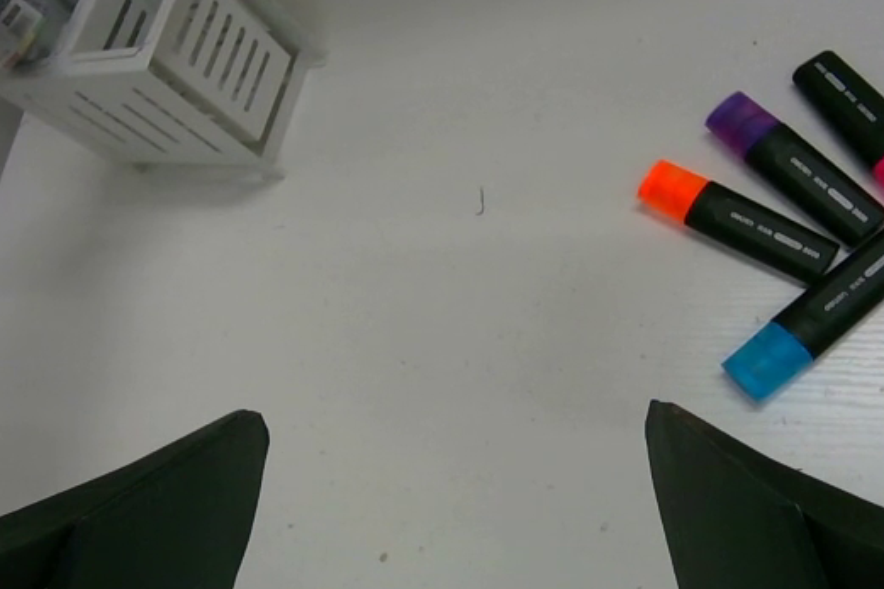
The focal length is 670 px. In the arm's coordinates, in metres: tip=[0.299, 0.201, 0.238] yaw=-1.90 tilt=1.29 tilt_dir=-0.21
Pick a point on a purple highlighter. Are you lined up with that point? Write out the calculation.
Purple highlighter: at (798, 168)
Going straight down, the gripper lands at: (651, 522)
Error right in the image ≈ 0.097 m
Error up in the image ≈ 0.164 m
Image right, in the arm's axes = (cos(yaw), sin(yaw)) = (cos(-1.90), sin(-1.90)) = (-0.323, -0.946)
Image up, in the arm's axes = (-sin(yaw), cos(yaw)) = (0.946, -0.323)
Move = error right × image right + error up × image up = 0.097 × (-0.323, -0.946) + 0.164 × (0.946, -0.323) = (0.124, -0.145) m
Target = tip + move = (0.299, 0.201) + (0.124, -0.145) = (0.423, 0.056) m
Length of the move = √(0.124² + (-0.145)²) = 0.191 m
Lined up (within 0.02 m)? 0.191 ≥ 0.02, so no
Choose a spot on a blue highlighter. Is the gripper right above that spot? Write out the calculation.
Blue highlighter: at (828, 313)
Going straight down, the gripper lands at: (651, 522)
Error right in the image ≈ 0.096 m
Error up in the image ≈ 0.087 m
Image right, in the arm's axes = (cos(yaw), sin(yaw)) = (cos(-1.90), sin(-1.90)) = (-0.323, -0.946)
Image up, in the arm's axes = (-sin(yaw), cos(yaw)) = (0.946, -0.323)
Move = error right × image right + error up × image up = 0.096 × (-0.323, -0.946) + 0.087 × (0.946, -0.323) = (0.051, -0.119) m
Target = tip + move = (0.299, 0.201) + (0.051, -0.119) = (0.350, 0.082) m
Length of the move = √(0.051² + (-0.119)²) = 0.129 m
Lined up (within 0.02 m)? 0.129 ≥ 0.02, so no
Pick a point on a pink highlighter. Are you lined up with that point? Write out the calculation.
Pink highlighter: at (879, 134)
Going straight down, the gripper lands at: (651, 522)
Error right in the image ≈ 0.135 m
Error up in the image ≈ 0.173 m
Image right, in the arm's axes = (cos(yaw), sin(yaw)) = (cos(-1.90), sin(-1.90)) = (-0.323, -0.946)
Image up, in the arm's axes = (-sin(yaw), cos(yaw)) = (0.946, -0.323)
Move = error right × image right + error up × image up = 0.135 × (-0.323, -0.946) + 0.173 × (0.946, -0.323) = (0.120, -0.184) m
Target = tip + move = (0.299, 0.201) + (0.120, -0.184) = (0.419, 0.017) m
Length of the move = √(0.120² + (-0.184)²) = 0.220 m
Lined up (within 0.02 m)? 0.220 ≥ 0.02, so no
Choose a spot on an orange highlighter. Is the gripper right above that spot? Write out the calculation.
Orange highlighter: at (738, 219)
Going straight down, the gripper lands at: (651, 522)
Error right in the image ≈ 0.065 m
Error up in the image ≈ 0.144 m
Image right, in the arm's axes = (cos(yaw), sin(yaw)) = (cos(-1.90), sin(-1.90)) = (-0.323, -0.946)
Image up, in the arm's axes = (-sin(yaw), cos(yaw)) = (0.946, -0.323)
Move = error right × image right + error up × image up = 0.065 × (-0.323, -0.946) + 0.144 × (0.946, -0.323) = (0.115, -0.108) m
Target = tip + move = (0.299, 0.201) + (0.115, -0.108) = (0.414, 0.093) m
Length of the move = √(0.115² + (-0.108)²) = 0.158 m
Lined up (within 0.02 m)? 0.158 ≥ 0.02, so no
